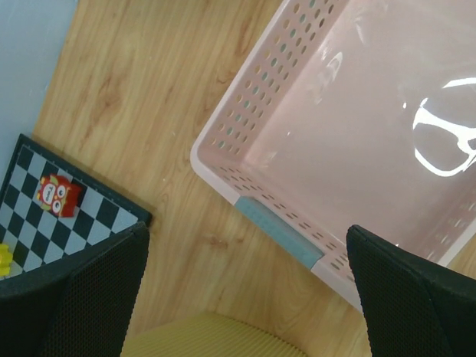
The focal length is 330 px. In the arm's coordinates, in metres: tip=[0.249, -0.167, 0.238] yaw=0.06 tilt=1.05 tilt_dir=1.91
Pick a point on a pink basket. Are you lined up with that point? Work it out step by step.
Pink basket: at (387, 119)
Where the gripper would land if lowered vertically: (335, 227)
Error right in the image ≈ 0.049 m
Error up in the image ≈ 0.104 m
Image right, in the arm's axes = (cos(yaw), sin(yaw)) = (cos(0.06), sin(0.06)) = (0.998, 0.060)
Image up, in the arm's axes = (-sin(yaw), cos(yaw)) = (-0.060, 0.998)
Move = error right × image right + error up × image up = 0.049 × (0.998, 0.060) + 0.104 × (-0.060, 0.998) = (0.043, 0.107) m
Goal = tip + move = (0.249, -0.167) + (0.043, 0.107) = (0.292, -0.060) m
Length of the move = √(0.043² + 0.107²) = 0.115 m
Lined up (within 0.02 m)? 0.115 ≥ 0.02, so no
